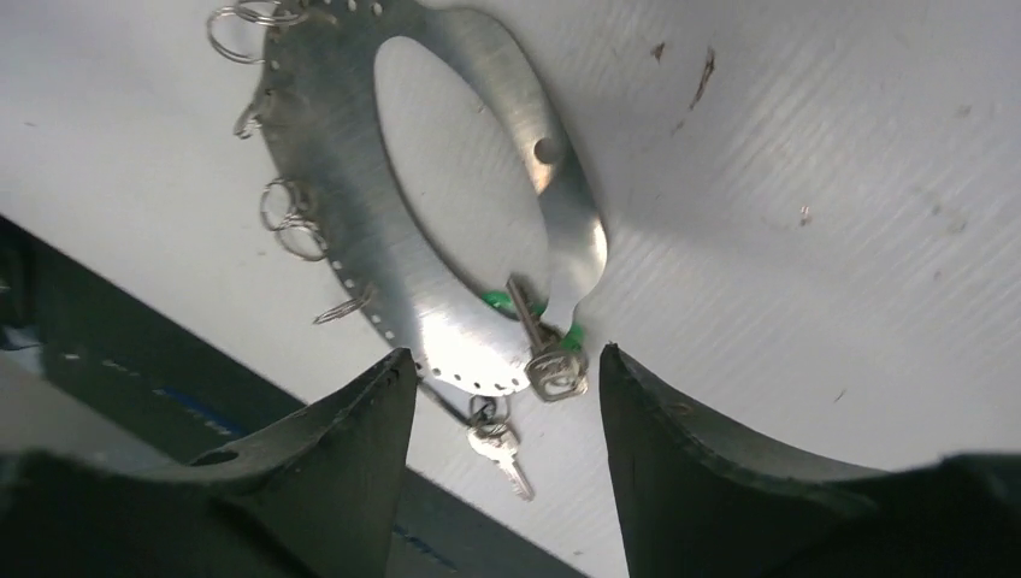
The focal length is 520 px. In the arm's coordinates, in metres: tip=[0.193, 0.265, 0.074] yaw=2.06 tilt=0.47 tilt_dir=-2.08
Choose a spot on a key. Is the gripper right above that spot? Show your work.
Key: pixel (490, 438)
Spot straight below the gripper: (550, 267)
Gap right in the picture ≈ -0.027 m
Gap up in the picture ≈ -0.095 m
Picture right, in the arm's axes = (cos(yaw), sin(yaw)) = (cos(2.06), sin(2.06)) = (-0.470, 0.883)
Picture up, in the arm's axes = (-sin(yaw), cos(yaw)) = (-0.883, -0.470)
Move = gap right × picture right + gap up × picture up = -0.027 × (-0.470, 0.883) + (-0.095) × (-0.883, -0.470) = (0.097, 0.021) m
New position = tip + move = (0.193, 0.265) + (0.097, 0.021) = (0.290, 0.286) m
Distance to move = √(0.097² + 0.021²) = 0.099 m
Lined up (within 0.02 m)? 0.099 ≥ 0.02, so no
